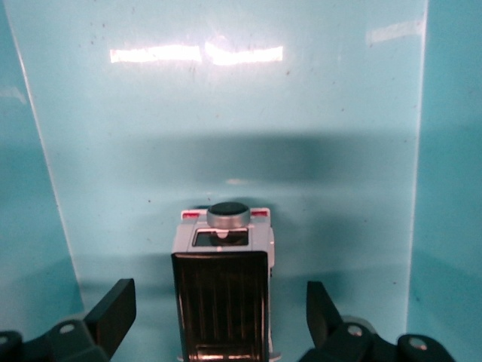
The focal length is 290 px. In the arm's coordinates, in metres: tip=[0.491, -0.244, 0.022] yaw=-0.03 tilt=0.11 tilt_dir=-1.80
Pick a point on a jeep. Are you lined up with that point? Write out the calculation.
Jeep: at (221, 317)
Where the gripper would land: (223, 288)
Gap right in the picture ≈ 0.000 m
Gap up in the picture ≈ 0.002 m
Picture right, in the arm's axes = (cos(yaw), sin(yaw)) = (cos(-0.03), sin(-0.03)) = (1.000, -0.030)
Picture up, in the arm's axes = (-sin(yaw), cos(yaw)) = (0.030, 1.000)
Move = gap right · picture right + gap up · picture up = 0.000 · (1.000, -0.030) + 0.002 · (0.030, 1.000) = (0.000, 0.002) m
Goal = tip + move = (0.491, -0.244) + (0.000, 0.002) = (0.491, -0.242) m
Length of the move = √(0.000² + 0.002²) = 0.002 m
Lined up (within 0.02 m)? 0.002 < 0.02, so yes
